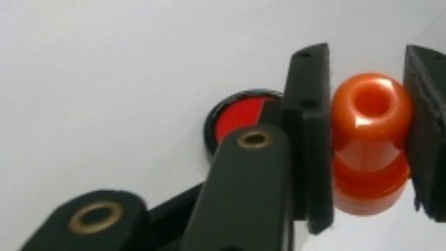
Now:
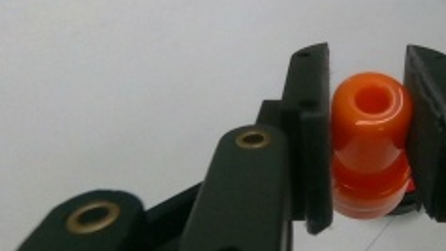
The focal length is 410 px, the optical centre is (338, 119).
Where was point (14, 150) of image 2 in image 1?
out of view
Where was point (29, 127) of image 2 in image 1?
out of view
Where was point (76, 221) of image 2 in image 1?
on the gripper
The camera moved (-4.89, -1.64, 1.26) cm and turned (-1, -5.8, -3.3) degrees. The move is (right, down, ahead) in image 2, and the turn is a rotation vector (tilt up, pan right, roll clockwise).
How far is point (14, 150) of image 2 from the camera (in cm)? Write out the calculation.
Match in image 1: out of view, so can't triangulate
Estimated depth ≈ 20.7 cm
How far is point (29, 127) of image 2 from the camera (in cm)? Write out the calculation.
Match in image 1: out of view, so can't triangulate
Estimated depth ≈ 21.6 cm
